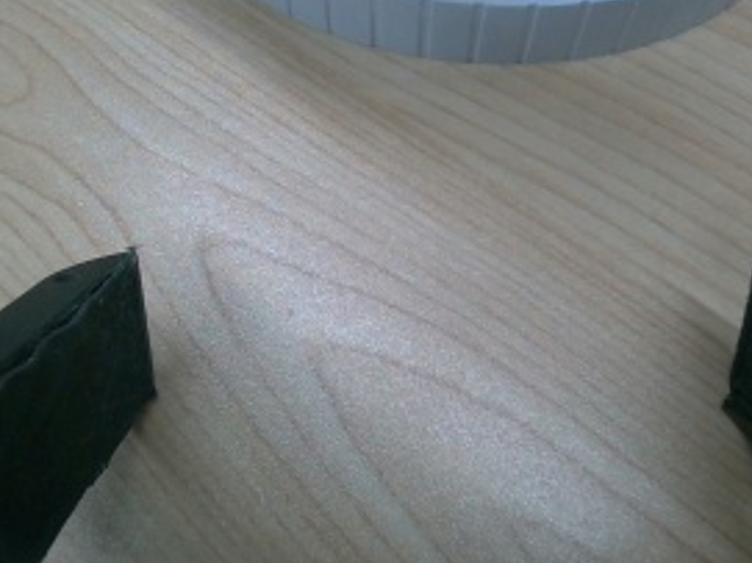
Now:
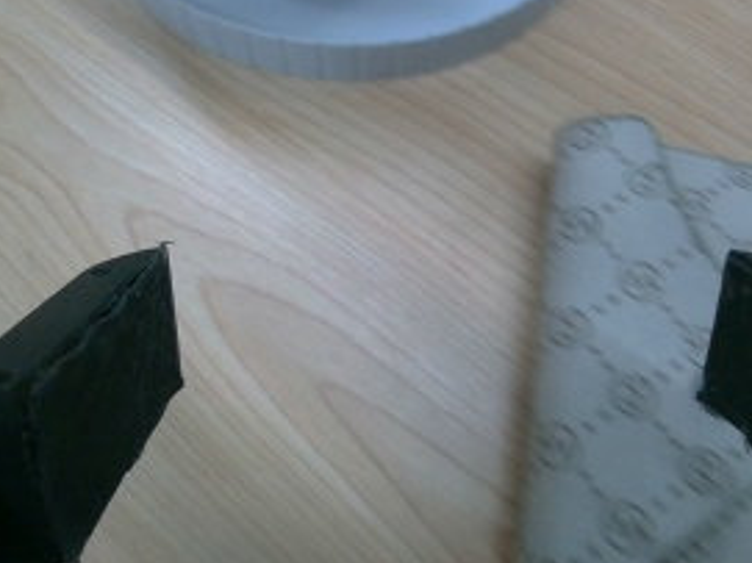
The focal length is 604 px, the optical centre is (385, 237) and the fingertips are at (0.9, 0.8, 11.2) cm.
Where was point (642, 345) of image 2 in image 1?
out of view
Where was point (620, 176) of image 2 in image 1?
out of view
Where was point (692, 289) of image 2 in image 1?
out of view
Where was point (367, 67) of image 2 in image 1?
[537, 41]
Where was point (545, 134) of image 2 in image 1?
out of view
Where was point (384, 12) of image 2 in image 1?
out of view
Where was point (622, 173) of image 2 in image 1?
out of view
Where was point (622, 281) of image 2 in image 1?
out of view
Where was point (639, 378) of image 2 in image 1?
out of view
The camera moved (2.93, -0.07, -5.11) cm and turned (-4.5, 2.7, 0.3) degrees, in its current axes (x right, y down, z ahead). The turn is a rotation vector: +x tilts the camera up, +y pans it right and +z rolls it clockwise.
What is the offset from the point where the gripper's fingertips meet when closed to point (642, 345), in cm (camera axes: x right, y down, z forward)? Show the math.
In image 1: out of view, so can't triangulate
Depth ≈ 12.1 cm
Right of the camera = (x - centre x) * depth / focal length = (642 - 385) * 12.1 / 604 = 5.1 cm
Down from the camera = (y - centre y) * depth / focal length = (345 - 237) * 12.1 / 604 = 2.2 cm
From the fingertips = (right, down, depth) - fingertips = (5.1, 2.2, 12.1) - (0.9, 0.8, 11.2) = (4.2, 1.4, 0.9) cm
Would the fingertips close on that exact spot? maybe
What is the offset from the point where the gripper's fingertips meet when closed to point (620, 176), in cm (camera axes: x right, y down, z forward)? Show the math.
In image 1: out of view, so can't triangulate
Depth ≈ 13.6 cm
Right of the camera = (x - centre x) * depth / focal length = (620 - 385) * 13.6 / 604 = 5.3 cm
Down from the camera = (y - centre y) * depth / focal length = (176 - 237) * 13.6 / 604 = -1.4 cm
From the fingertips = (right, down, depth) - fingertips = (5.3, -1.4, 13.6) - (0.9, 0.8, 11.2) = (4.4, -2.2, 2.4) cm
Would the fingertips close on that exact spot? no
